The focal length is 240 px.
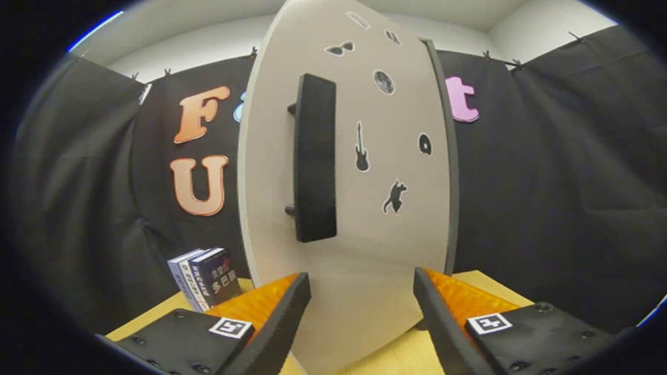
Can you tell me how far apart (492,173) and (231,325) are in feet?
3.533

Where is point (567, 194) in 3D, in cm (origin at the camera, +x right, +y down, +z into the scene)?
(104.1, 2.8, 71.0)

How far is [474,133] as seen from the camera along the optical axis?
887mm

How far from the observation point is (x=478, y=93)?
2.922 ft

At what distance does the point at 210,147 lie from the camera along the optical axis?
3.017ft

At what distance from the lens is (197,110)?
0.932 metres

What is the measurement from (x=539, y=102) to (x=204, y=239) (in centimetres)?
174.2

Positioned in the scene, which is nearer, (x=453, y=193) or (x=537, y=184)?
(x=453, y=193)

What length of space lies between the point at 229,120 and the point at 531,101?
1.434 meters

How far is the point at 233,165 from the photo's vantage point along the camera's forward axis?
90.9 cm

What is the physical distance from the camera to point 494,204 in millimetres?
867

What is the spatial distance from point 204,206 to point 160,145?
0.431 meters

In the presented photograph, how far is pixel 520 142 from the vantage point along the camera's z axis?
33.92 inches

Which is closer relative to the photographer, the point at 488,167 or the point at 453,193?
the point at 453,193

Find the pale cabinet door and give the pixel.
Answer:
(344,161)

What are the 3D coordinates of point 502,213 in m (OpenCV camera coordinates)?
(0.726, 0.125, 0.860)

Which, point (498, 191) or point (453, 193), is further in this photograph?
point (498, 191)

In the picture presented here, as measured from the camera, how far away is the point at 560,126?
28.03 inches
